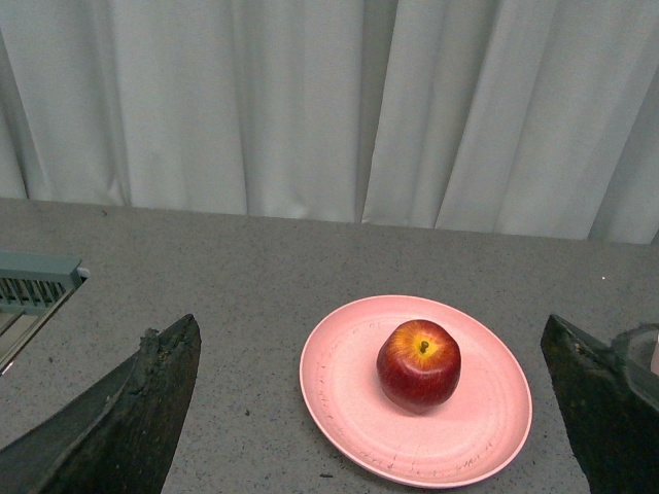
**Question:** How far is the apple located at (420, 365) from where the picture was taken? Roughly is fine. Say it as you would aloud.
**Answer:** Three hundred sixty-seven millimetres

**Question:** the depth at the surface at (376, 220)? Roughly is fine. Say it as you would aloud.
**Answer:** Seven hundred twenty-five millimetres

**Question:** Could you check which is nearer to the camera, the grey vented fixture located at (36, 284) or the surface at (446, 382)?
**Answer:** The surface at (446, 382)

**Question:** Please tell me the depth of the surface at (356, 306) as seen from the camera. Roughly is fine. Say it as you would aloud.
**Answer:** Four hundred ninety-one millimetres

